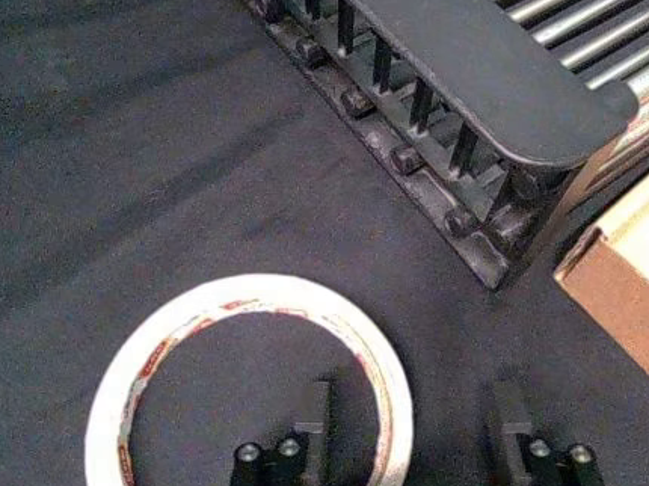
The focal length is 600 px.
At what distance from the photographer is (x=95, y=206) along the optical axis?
22.4 cm

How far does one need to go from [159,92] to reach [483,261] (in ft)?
0.485

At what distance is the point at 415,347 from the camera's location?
0.196 m

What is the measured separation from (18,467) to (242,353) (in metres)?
0.069

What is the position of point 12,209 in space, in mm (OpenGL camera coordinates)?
(-111, 12, -225)

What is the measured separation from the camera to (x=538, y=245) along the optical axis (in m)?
0.176

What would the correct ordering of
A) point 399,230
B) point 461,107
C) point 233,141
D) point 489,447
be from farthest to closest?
1. point 233,141
2. point 399,230
3. point 489,447
4. point 461,107

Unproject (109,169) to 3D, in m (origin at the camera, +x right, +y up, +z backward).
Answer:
(-0.080, 0.028, -0.232)

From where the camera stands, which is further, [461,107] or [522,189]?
[522,189]

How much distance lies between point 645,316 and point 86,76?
231mm

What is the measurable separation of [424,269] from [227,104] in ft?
0.349

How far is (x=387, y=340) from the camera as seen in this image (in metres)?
0.197

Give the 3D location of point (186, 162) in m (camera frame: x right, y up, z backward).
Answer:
(-0.052, 0.031, -0.233)

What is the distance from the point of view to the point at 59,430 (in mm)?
187

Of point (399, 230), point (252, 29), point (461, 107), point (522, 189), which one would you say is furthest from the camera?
point (252, 29)

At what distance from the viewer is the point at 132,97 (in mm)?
248

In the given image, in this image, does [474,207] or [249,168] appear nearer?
[474,207]

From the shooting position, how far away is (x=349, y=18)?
216 millimetres

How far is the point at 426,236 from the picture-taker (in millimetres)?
215

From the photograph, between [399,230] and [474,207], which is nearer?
[474,207]

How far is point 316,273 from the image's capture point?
0.687 ft

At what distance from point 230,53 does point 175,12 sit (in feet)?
0.118

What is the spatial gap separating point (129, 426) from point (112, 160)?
10.1 cm
